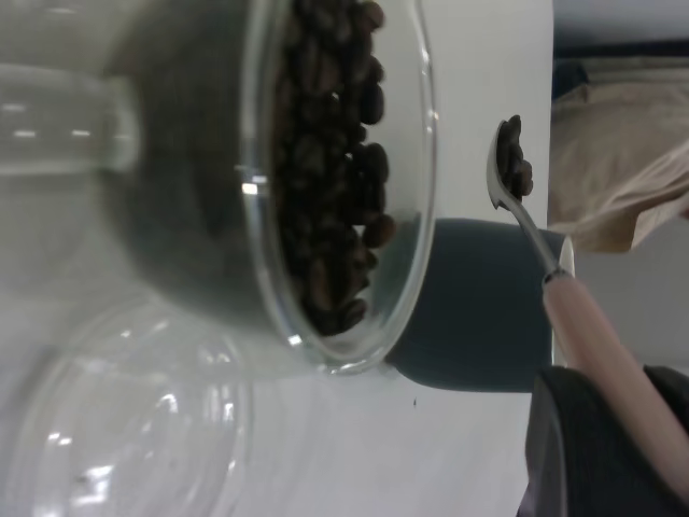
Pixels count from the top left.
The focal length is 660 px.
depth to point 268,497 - 258 mm
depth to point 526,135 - 657 mm
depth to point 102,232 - 171 mm
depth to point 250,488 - 245 mm
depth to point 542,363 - 296 mm
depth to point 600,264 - 1542 mm
